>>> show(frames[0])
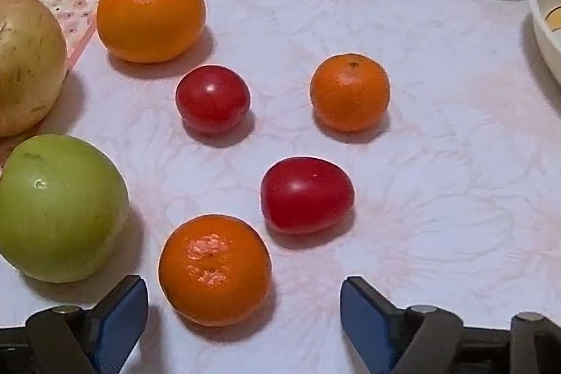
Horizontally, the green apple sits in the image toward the left.
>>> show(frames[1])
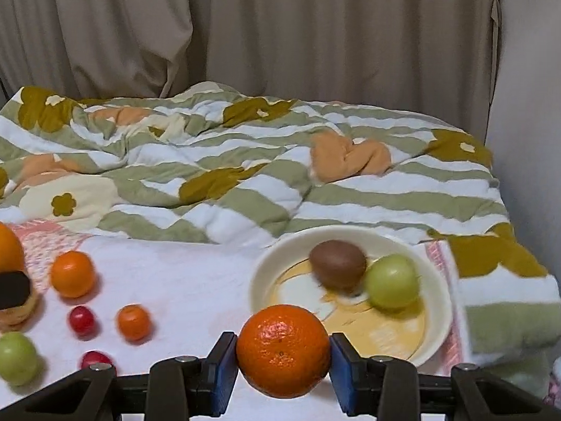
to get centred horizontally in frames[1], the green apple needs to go left.
